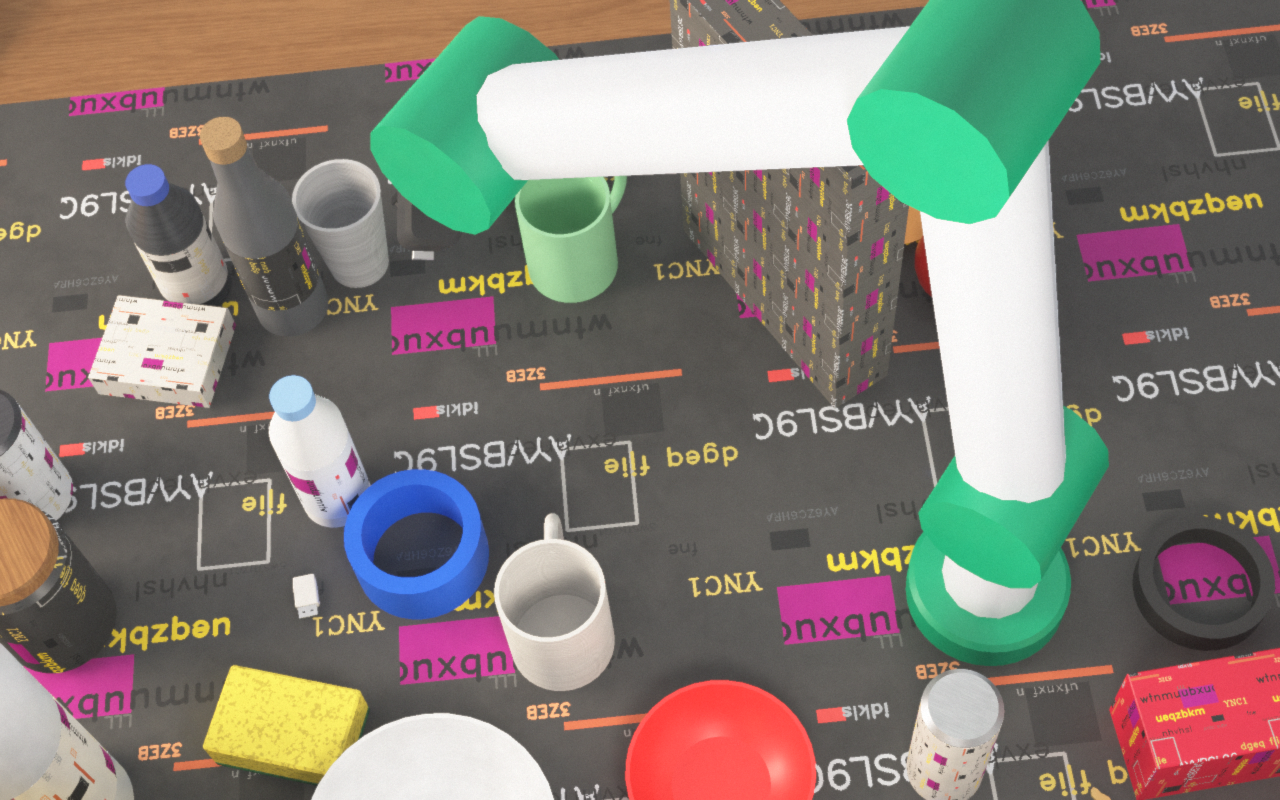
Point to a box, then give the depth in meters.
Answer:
[162,351], 1.441 meters

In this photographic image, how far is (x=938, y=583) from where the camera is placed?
129.9 centimetres

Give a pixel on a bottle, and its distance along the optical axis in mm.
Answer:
(263,235), 1354 mm

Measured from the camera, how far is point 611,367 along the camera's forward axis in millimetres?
1443

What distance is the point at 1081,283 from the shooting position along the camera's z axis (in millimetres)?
1457

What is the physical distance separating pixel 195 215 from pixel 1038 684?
2.409 ft

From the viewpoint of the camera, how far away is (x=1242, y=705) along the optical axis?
1203 mm

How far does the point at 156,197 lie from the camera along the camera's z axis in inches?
54.06

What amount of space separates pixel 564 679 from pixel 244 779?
0.24 metres

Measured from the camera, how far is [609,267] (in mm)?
1463

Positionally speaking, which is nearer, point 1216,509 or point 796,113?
point 796,113

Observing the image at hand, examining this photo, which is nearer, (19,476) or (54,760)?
(54,760)

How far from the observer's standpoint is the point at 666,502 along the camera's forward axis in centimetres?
138.2

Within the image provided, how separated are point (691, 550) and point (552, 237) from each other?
265 millimetres

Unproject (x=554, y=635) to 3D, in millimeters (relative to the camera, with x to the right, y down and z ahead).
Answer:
(-63, 174, 1329)

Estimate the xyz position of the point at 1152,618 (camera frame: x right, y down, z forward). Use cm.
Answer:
(37.1, 15.8, 130.1)

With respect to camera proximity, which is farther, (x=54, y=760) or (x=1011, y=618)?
(x=1011, y=618)

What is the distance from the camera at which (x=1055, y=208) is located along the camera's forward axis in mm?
1494
